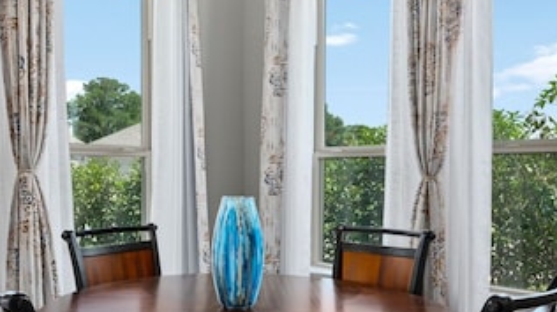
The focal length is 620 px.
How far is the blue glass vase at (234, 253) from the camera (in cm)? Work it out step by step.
Endpoints: (237, 195), (237, 310)
True span ≈ 35.1 cm
Apparent span = 310 - 195 = 115 px
Depth = focal length × true span / apparent span = 620 × 35.1 / 115 = 189.2 cm
